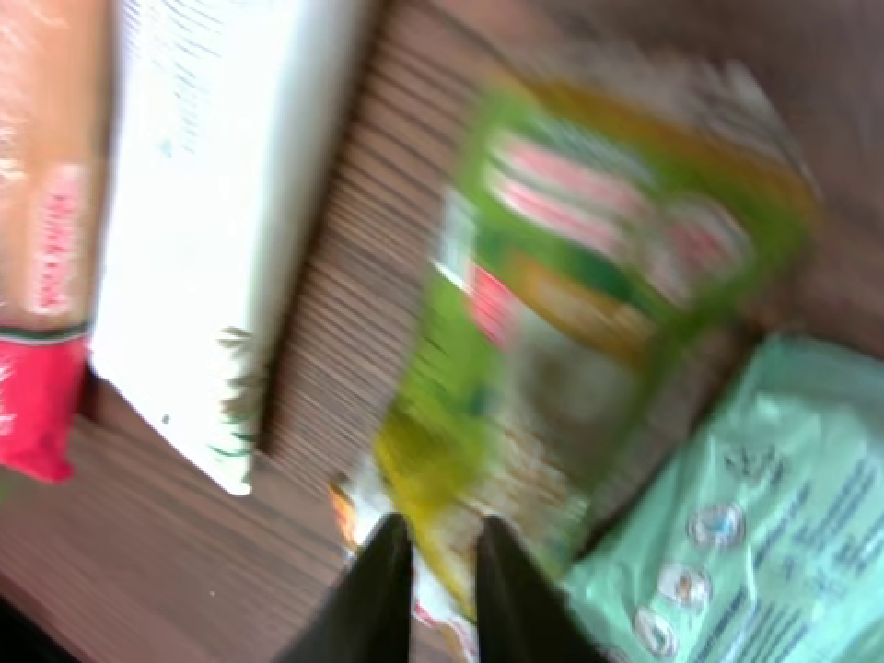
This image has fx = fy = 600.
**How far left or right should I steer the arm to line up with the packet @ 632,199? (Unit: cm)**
Right 2.8 cm

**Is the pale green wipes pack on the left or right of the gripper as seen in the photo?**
Right

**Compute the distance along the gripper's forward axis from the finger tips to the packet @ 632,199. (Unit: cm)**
About 1.6 cm

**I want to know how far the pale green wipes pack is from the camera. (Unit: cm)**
About 11.6 cm

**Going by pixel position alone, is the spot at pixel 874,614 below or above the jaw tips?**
Below

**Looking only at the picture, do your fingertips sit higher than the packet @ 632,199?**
No

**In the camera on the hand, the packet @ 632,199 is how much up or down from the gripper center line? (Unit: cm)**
Up 5.2 cm

